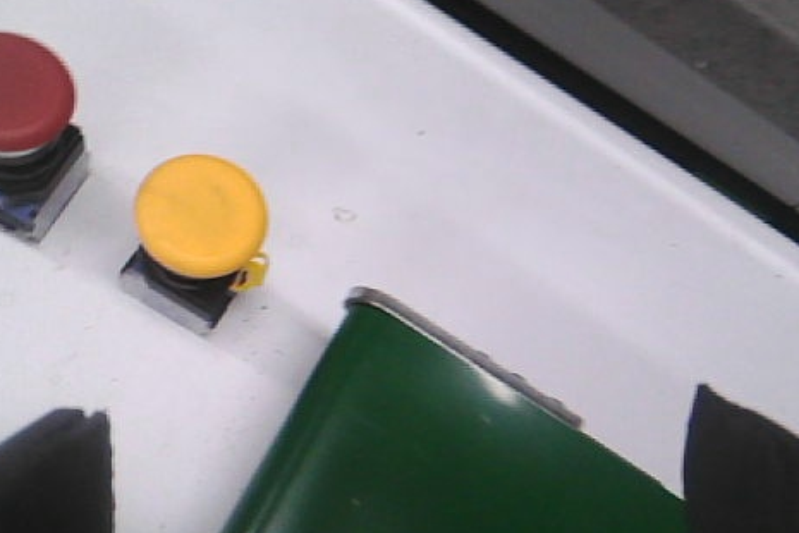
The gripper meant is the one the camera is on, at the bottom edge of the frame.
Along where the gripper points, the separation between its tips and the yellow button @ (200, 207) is 14cm.
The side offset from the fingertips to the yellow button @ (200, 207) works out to 6cm to the left.
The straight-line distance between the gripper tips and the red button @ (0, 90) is 18cm.
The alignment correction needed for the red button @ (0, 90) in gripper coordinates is 11cm to the left and 4cm up.
